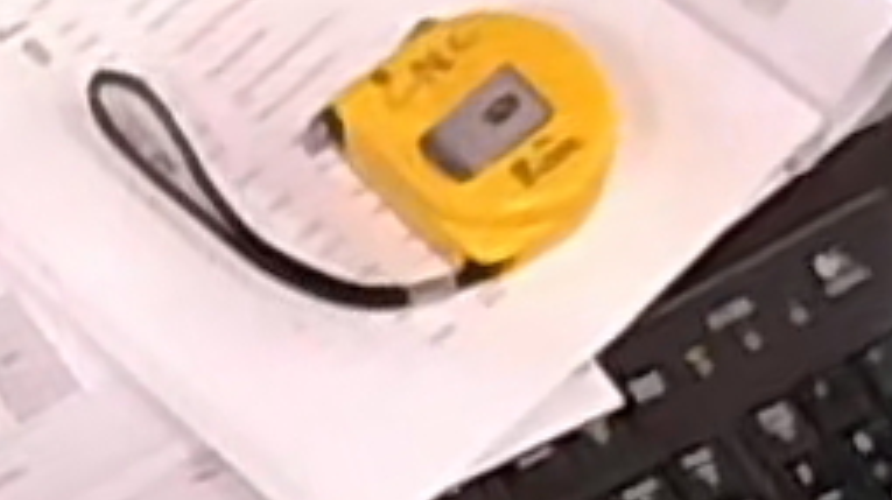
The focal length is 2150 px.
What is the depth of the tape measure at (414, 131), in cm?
60.2
